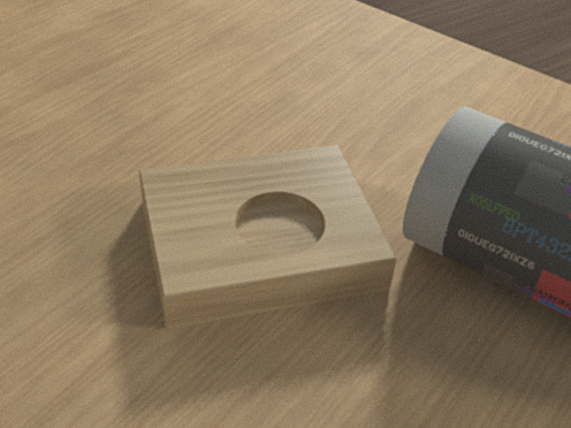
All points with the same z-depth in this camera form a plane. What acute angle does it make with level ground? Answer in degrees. 47
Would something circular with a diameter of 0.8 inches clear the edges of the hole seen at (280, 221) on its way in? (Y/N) Y.
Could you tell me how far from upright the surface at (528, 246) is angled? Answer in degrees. 18
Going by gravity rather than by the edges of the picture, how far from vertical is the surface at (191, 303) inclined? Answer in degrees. 0
